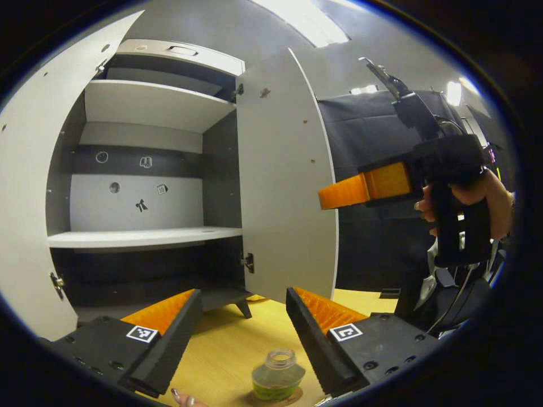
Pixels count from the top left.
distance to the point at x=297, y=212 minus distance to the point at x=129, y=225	-10.2 cm
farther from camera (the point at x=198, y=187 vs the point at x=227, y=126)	the point at x=198, y=187
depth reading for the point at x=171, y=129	58.2 cm
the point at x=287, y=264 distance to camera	36.5 cm
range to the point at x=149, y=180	51.9 cm
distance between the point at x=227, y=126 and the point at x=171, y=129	24.9 cm
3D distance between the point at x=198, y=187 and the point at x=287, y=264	48.8 cm
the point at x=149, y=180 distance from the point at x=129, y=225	19.6 cm
